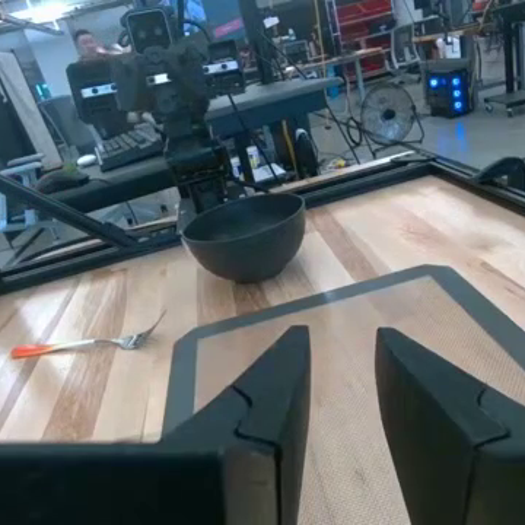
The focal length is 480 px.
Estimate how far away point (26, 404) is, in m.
0.443
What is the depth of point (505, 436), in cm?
6.0
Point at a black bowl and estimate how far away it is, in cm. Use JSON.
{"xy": [254, 242], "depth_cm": 51.6}
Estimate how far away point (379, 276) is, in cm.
51.9
